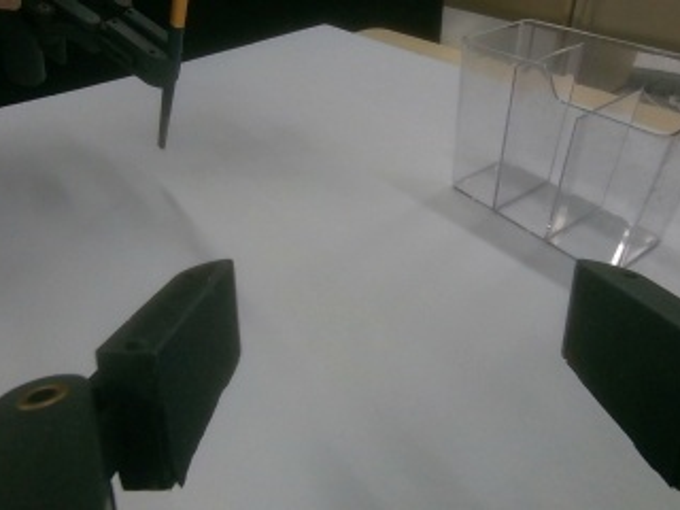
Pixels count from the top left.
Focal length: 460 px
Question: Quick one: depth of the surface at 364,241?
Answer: 295 millimeters.

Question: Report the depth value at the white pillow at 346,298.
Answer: Not in view.

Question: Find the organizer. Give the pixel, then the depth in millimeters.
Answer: 587,137, 225 millimeters

